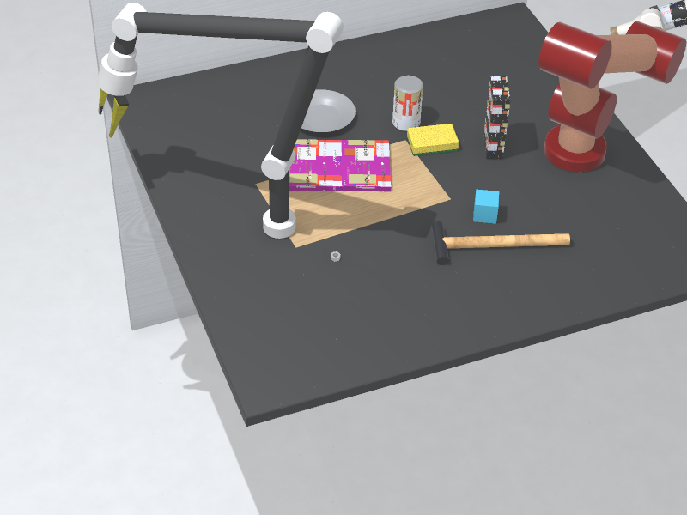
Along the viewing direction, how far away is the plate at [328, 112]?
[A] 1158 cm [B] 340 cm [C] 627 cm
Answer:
B
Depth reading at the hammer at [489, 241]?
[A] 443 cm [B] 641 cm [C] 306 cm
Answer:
C
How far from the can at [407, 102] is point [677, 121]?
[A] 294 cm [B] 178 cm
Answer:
B
